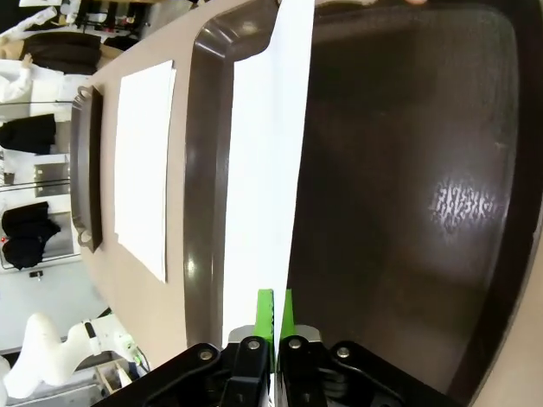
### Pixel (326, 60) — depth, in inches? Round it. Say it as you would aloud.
Eight inches.

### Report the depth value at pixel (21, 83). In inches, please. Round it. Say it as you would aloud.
Fifty-seven inches.

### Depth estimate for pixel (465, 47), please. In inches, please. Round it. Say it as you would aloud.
Five inches.

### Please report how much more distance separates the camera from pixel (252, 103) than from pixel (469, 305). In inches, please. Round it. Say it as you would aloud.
Four inches.

